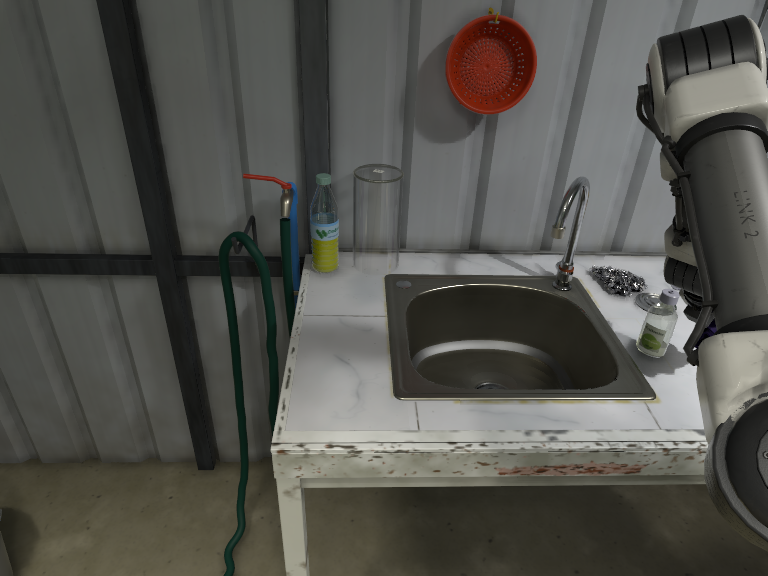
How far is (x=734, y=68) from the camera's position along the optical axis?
474 millimetres

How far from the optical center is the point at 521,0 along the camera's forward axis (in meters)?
1.068

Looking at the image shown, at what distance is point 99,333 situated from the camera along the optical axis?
4.765 ft

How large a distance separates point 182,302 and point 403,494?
879 millimetres

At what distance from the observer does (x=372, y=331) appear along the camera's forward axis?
105.9 centimetres

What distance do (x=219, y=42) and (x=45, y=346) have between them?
3.195 ft

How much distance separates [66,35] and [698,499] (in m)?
2.087

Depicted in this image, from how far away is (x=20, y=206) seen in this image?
1254mm

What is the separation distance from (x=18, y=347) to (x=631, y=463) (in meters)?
1.527

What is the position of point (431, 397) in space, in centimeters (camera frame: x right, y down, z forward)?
(8.0, 18.4, 90.1)

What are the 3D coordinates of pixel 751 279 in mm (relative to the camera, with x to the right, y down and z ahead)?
(267, -6, 389)

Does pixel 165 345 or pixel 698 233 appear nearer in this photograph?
pixel 698 233

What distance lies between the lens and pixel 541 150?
123.2 centimetres

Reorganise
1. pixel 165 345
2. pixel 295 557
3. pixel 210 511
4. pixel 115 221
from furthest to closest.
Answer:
pixel 210 511, pixel 165 345, pixel 115 221, pixel 295 557

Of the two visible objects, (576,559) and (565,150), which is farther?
(576,559)

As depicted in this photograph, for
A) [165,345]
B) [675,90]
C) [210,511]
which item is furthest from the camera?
[210,511]

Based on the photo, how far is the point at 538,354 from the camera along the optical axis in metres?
1.268

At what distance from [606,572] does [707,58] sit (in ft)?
4.679

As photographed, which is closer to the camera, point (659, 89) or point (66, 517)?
point (659, 89)

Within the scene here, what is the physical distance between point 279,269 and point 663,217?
3.166 ft

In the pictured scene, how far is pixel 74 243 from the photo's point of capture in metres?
1.309

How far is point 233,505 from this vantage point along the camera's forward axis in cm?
160.2

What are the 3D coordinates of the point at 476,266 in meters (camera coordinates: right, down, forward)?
(0.224, -0.052, 1.299)
